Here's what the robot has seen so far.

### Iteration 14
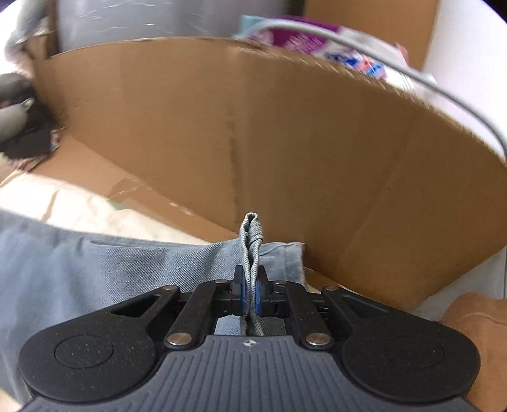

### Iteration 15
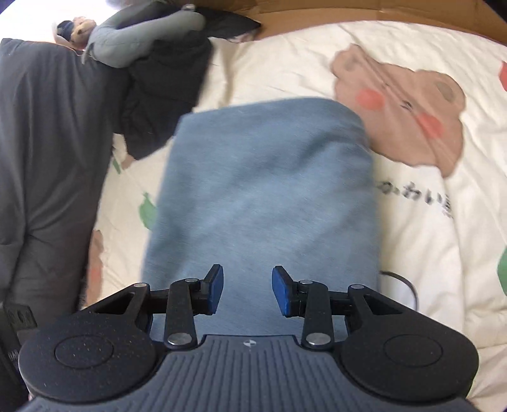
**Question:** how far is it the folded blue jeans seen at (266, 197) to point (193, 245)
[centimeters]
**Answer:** 9.6

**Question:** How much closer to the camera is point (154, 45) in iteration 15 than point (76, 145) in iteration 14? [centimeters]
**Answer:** 6.9

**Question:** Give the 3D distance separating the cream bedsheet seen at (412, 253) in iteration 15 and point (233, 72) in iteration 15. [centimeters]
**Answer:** 40.0

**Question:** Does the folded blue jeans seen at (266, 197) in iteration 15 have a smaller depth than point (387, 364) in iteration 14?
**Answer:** no

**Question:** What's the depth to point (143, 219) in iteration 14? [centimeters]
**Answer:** 29.4

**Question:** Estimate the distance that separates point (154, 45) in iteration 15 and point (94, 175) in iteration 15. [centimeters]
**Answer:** 33.0

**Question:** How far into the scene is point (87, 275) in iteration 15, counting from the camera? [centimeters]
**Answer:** 47.8

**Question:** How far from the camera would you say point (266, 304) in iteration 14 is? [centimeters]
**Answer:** 9.9

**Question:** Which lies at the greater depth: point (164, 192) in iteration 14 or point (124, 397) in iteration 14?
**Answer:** point (164, 192) in iteration 14

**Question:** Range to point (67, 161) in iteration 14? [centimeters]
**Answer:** 39.1

